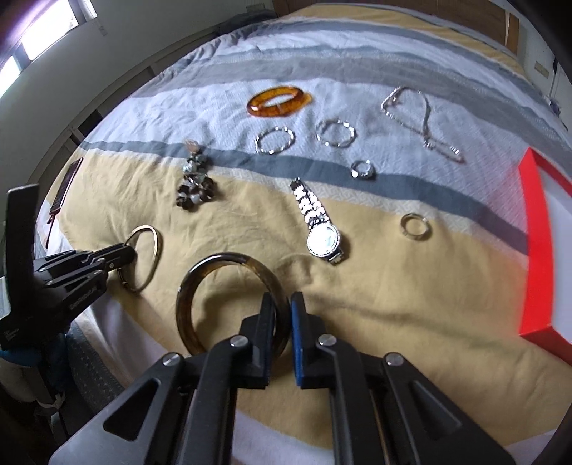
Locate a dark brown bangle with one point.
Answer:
(215, 261)

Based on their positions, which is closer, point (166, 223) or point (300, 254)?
point (300, 254)

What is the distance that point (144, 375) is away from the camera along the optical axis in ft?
0.174

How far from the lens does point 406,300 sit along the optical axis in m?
0.111

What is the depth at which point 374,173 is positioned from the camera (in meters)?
0.162

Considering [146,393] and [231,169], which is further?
[231,169]

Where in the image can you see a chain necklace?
[422,122]

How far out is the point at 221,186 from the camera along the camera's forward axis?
19.2 centimetres

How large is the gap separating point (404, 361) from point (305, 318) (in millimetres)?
47

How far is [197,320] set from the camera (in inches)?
5.24

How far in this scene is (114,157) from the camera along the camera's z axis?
10.78 inches

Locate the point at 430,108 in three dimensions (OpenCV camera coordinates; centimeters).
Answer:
(18.5, -16.5, 19.1)

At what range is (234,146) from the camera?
0.708 ft

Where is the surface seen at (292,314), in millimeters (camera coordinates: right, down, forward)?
(4, 35, 100)

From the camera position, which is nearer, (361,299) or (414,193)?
(361,299)

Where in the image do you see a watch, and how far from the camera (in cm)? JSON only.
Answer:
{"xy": [324, 229], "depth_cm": 14.8}

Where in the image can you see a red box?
(536, 247)

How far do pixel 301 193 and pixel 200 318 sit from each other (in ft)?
0.390

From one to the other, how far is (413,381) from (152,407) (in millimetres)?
81

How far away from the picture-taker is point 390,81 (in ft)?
0.758

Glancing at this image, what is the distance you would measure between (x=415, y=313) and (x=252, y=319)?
0.302 ft
